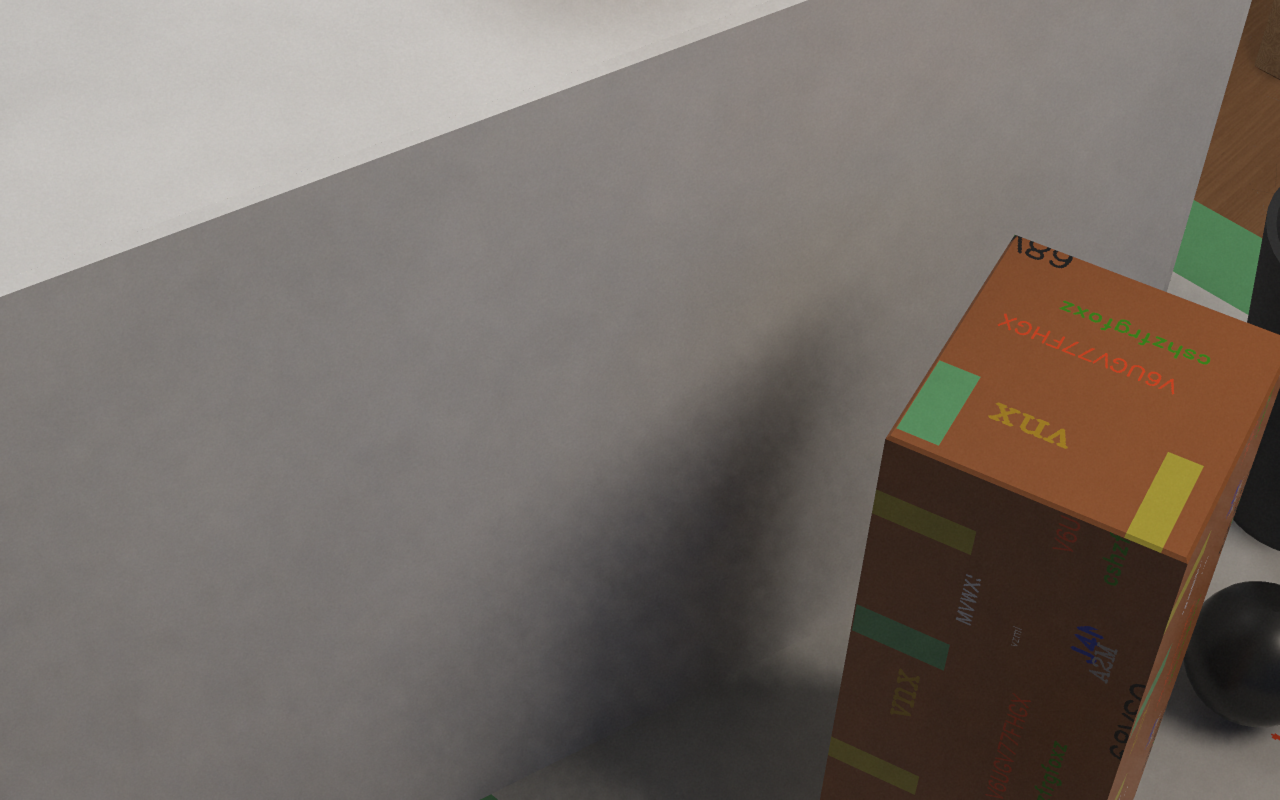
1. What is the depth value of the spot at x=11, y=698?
53.1 cm.
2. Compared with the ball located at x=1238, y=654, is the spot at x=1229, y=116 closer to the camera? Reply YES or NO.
NO.
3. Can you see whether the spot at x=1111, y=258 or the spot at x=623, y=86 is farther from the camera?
The spot at x=1111, y=258.
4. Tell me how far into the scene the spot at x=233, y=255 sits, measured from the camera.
47.8 cm.
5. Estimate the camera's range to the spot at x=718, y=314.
58.5 cm.
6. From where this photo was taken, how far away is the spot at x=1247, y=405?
53.3 cm.
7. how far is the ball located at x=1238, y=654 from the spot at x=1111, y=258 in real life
11.9 cm.
